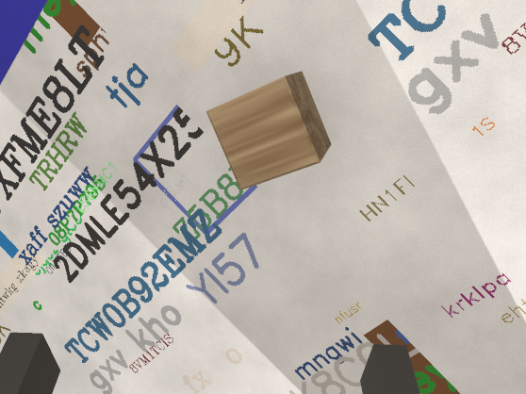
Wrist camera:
(1) Robot hand: nearer to the block seen at column 271, row 131 or to pixel column 468, row 375?
Solution: The block seen at column 271, row 131
(2) How far would my fingertips travel in a straight line to get to pixel column 148, row 352, in cm? Roughly is fine.
Solution: 21 centimetres
